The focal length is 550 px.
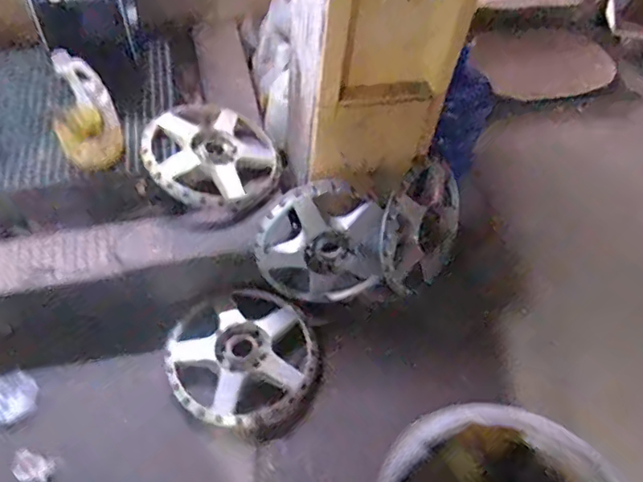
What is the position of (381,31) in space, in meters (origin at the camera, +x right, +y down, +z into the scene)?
(0.115, -0.403, 1.064)

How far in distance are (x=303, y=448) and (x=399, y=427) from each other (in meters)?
0.260

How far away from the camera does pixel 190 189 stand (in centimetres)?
140.1

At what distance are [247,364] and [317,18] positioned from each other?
0.805 metres

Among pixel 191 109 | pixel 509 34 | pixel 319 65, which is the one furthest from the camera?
pixel 509 34

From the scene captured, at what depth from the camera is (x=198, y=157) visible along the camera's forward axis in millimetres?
1425

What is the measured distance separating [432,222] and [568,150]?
64.7 cm

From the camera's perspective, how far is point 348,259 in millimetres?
1402

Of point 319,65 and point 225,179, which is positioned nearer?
point 319,65

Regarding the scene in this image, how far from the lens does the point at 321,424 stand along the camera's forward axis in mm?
1333

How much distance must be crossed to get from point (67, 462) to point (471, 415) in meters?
1.201

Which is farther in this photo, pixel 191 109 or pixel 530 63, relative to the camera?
pixel 530 63

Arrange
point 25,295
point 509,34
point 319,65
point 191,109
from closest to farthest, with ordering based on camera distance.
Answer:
point 319,65
point 25,295
point 191,109
point 509,34

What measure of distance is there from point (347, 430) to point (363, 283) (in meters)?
0.372

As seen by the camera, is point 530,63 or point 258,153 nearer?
point 258,153

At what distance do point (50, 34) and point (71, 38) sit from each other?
0.049 metres

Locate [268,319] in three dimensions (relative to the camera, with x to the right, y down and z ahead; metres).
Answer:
(-0.134, 0.200, 1.412)

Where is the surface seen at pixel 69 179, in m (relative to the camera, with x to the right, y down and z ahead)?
(-0.681, -0.166, 1.496)

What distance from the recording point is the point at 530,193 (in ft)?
5.691

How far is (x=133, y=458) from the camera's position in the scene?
1360mm

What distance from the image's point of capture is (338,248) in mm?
1386

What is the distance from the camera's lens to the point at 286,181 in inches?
60.48

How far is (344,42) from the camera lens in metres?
1.087
